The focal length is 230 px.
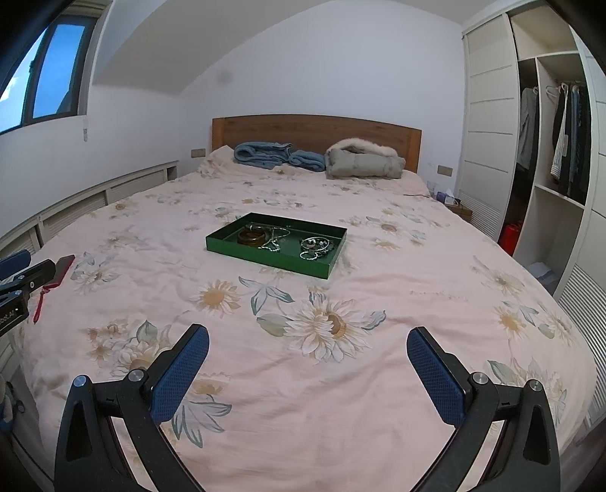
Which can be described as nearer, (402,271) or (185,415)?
(185,415)

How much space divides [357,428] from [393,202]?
104.3 centimetres

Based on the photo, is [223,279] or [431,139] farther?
[431,139]

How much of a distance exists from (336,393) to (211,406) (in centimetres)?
14.7

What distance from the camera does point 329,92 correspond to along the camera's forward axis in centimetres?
162.5

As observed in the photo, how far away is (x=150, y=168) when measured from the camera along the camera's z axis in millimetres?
1624

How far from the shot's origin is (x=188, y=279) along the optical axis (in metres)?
0.418

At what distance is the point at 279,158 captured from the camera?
5.163 feet

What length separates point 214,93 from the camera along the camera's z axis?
1.663 metres

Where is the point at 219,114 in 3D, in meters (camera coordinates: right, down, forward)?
(-0.833, -1.344, 1.763)

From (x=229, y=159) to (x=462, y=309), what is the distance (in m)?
1.732

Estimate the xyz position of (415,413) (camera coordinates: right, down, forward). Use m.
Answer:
(0.126, 0.183, 0.210)

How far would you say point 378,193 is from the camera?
48.20 inches

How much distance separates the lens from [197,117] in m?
1.780

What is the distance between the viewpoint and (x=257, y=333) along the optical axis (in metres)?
0.318

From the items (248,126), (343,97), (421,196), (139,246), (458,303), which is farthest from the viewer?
(248,126)

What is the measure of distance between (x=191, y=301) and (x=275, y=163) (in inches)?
56.37
